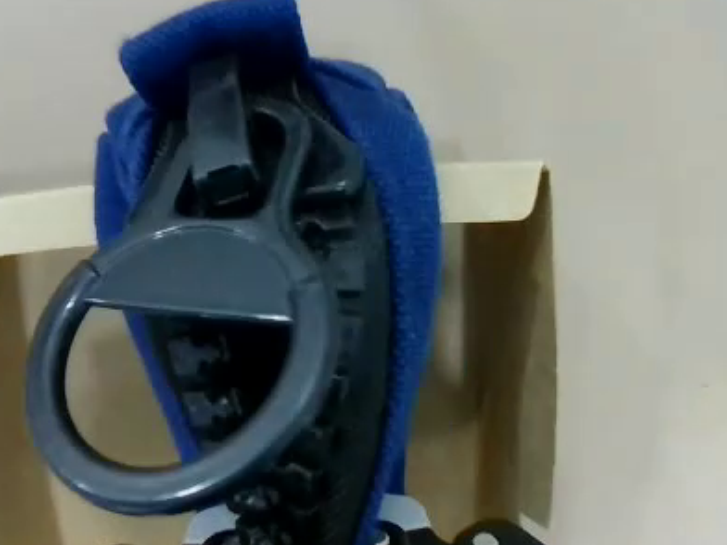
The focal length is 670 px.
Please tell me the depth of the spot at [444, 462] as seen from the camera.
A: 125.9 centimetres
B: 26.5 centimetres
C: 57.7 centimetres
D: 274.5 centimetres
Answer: B
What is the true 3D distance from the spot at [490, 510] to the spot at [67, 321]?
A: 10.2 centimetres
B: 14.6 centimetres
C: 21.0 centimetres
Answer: C
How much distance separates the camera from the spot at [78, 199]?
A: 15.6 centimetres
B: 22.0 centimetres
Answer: A
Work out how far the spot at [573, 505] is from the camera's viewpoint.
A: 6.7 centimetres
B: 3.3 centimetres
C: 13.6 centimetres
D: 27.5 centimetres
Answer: D
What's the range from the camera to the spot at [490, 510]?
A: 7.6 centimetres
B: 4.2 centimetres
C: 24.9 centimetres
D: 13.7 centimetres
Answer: C
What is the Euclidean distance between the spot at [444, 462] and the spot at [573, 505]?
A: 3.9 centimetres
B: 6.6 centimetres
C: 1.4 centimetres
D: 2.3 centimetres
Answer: B
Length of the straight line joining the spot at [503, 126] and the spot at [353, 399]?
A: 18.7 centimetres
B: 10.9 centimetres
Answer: A
